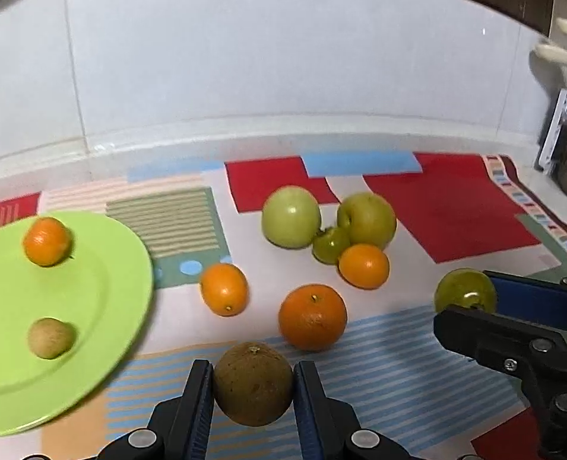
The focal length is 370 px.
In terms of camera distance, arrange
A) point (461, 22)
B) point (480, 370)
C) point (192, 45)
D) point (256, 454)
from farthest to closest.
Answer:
point (461, 22) > point (192, 45) > point (480, 370) > point (256, 454)

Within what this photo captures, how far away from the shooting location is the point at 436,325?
135 mm

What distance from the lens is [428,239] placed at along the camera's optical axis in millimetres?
328

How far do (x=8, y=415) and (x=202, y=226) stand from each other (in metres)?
0.220

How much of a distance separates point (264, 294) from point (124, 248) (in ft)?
0.367

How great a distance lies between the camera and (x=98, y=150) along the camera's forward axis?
1.154 ft

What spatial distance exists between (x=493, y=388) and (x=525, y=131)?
0.524 m

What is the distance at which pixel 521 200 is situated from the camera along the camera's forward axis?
430mm

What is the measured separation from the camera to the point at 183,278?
26.0 centimetres

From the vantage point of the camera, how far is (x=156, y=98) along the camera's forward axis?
1.146 feet

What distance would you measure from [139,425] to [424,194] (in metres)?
0.362

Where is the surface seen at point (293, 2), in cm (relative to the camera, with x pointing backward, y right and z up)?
(-33.1, 1.5, 24.1)

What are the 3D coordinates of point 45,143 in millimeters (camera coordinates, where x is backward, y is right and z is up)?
(-329, -254, 103)

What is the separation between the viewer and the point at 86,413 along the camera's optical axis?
0.533 feet

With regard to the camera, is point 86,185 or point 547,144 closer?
point 86,185

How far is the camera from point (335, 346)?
22.0 centimetres

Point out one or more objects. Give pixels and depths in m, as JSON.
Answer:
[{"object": "white tiled wall", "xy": [257, 53], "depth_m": 0.354}, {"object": "small green tomato", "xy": [330, 243], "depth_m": 0.275}, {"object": "small tan fruit", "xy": [51, 338], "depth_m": 0.177}, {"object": "small brown round fruit", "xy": [252, 390], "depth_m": 0.101}]

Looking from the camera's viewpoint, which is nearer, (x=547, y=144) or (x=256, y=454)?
(x=256, y=454)
